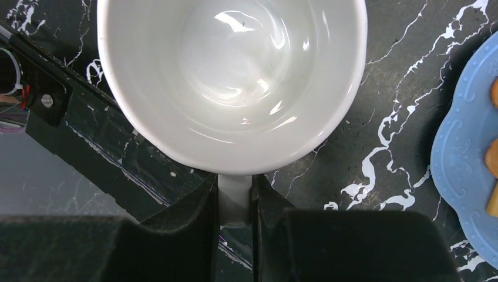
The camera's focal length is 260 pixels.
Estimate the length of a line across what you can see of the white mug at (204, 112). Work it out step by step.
Real size ~ 8.1 cm
Opposite edges: (123, 112), (346, 112)
Size in the image = 346 - 123 = 223 px
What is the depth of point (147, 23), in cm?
10.4
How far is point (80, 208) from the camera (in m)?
0.39
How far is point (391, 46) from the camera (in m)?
0.23
